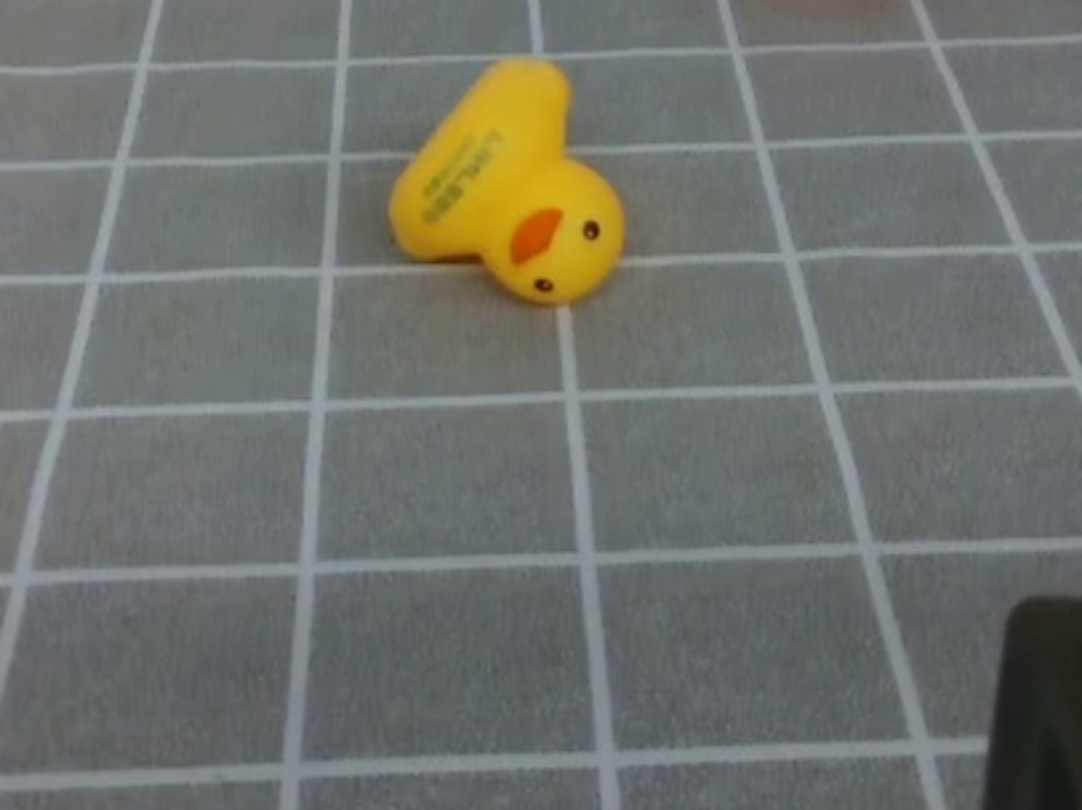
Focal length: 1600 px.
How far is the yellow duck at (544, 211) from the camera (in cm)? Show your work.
Physical span ~ 4.6 cm
Endpoints: (441, 126), (615, 271)
Span in pixels = sqrt((615 - 441)**2 + (271 - 126)**2) = 226 px
Depth = focal length * physical span / span in pixels = 1600 * 4.6 / 226 = 32.6 cm
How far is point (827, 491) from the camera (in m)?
0.29
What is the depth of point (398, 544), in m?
0.29
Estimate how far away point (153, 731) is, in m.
0.26
